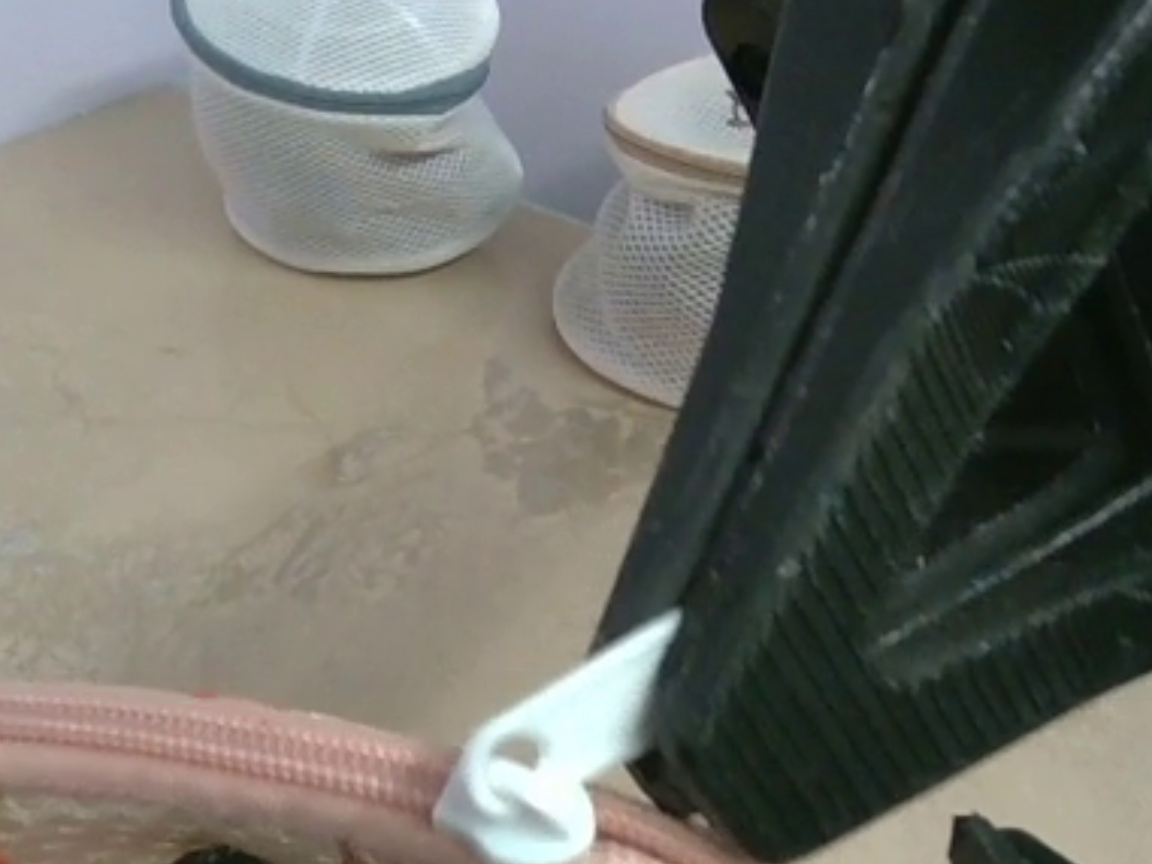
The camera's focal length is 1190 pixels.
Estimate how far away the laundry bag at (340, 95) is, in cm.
57.3
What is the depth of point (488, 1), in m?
0.582
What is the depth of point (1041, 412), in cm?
11.1
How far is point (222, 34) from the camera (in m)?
0.530
